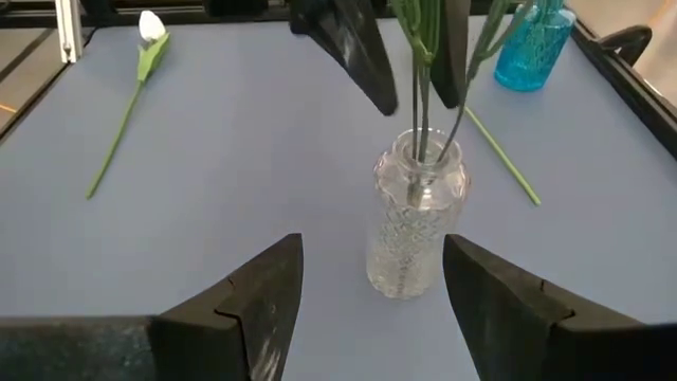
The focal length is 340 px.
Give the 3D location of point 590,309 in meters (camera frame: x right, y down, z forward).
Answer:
(0.045, 0.021, 0.061)

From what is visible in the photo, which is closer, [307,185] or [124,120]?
[307,185]

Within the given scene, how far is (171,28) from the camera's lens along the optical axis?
1.782 feet

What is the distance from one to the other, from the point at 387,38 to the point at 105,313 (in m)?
0.48

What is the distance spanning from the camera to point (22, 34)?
21.07 inches

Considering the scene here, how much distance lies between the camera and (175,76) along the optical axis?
1.505ft

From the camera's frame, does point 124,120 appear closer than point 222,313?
No

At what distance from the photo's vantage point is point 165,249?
0.30 meters

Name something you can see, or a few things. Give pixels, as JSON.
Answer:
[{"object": "clear glass vase", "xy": [416, 212]}]

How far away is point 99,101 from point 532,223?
517 millimetres

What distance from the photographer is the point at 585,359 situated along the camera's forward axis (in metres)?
0.05

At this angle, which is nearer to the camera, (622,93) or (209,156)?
(209,156)

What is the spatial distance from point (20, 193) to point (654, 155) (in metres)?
0.65

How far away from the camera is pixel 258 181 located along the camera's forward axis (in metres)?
0.34

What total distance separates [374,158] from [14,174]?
379 millimetres

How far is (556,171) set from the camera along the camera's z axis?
13.62 inches

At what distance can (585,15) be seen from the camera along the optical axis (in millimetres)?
513

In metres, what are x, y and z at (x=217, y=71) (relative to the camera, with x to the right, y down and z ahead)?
(-0.174, -0.165, 0.464)
